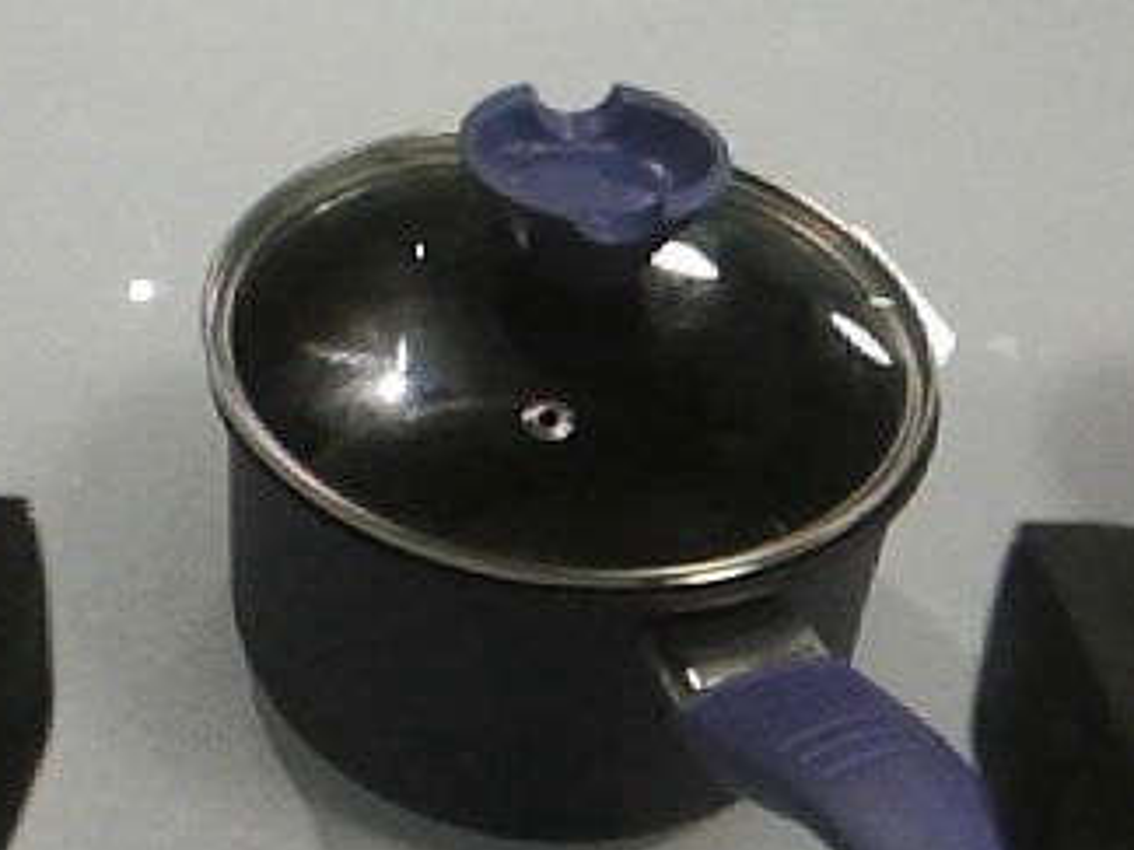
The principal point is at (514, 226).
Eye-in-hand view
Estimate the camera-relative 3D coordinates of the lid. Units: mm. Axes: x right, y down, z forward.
(-30, 6, 418)
